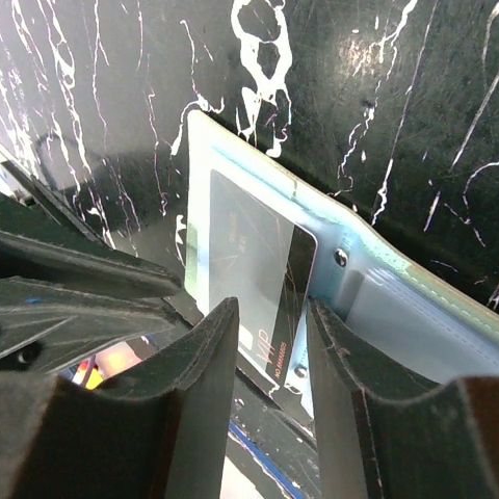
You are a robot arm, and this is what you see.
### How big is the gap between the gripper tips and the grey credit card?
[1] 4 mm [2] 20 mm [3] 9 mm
2

